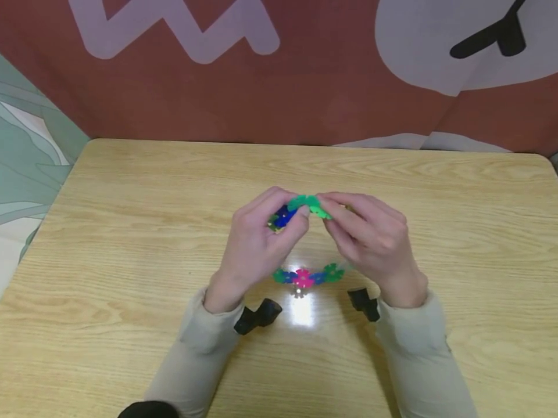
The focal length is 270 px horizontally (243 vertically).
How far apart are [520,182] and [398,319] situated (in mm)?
457

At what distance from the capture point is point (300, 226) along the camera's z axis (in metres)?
0.269

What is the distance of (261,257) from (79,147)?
58.8 centimetres

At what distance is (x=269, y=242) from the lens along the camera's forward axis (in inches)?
10.54

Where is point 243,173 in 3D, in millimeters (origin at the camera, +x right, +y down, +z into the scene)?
(-74, -83, 572)

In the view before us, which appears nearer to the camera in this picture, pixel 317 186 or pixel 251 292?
pixel 251 292

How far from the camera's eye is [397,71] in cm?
42.7

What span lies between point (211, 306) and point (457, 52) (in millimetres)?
501

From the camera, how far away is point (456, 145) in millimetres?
569

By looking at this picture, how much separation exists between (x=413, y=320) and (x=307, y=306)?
0.624 ft

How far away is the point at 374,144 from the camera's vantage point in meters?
0.591

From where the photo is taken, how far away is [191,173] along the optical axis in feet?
1.898

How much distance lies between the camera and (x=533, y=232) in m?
0.489

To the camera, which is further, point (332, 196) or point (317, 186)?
point (317, 186)

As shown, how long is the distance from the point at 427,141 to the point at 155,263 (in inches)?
23.09

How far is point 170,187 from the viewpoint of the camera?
562mm

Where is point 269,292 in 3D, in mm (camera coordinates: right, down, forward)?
(-16, 155, 456)

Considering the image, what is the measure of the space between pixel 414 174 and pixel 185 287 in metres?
0.491

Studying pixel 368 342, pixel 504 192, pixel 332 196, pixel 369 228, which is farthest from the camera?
pixel 504 192

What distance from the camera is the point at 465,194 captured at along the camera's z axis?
0.533 meters

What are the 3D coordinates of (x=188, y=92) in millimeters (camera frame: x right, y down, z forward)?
(-160, -230, 482)

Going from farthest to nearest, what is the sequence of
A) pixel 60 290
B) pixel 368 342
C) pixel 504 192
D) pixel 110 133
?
pixel 110 133 → pixel 504 192 → pixel 60 290 → pixel 368 342
